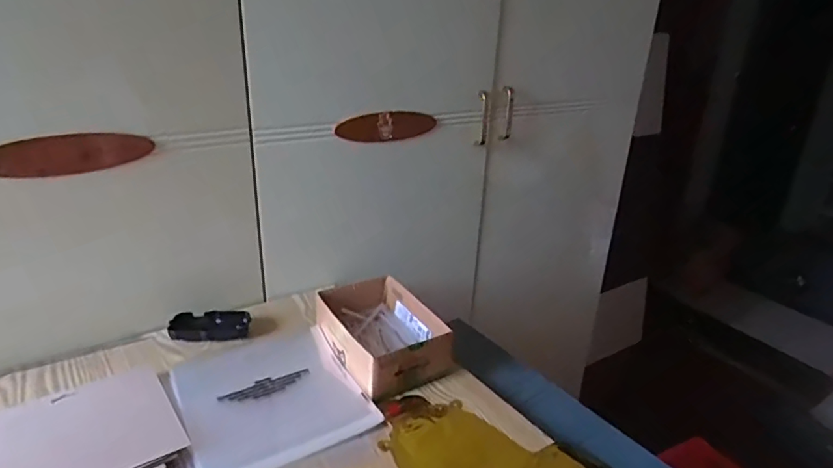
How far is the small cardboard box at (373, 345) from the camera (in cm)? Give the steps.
Endpoints: (367, 279), (410, 389)
True size ~ 16.3 cm
Size in pixels = sqrt((410 - 367)**2 + (389 - 279)**2) = 118 px
Focal length ~ 520 px
Depth = focal length * true size / size in pixels = 520 * 16.3 / 118 = 71.8 cm
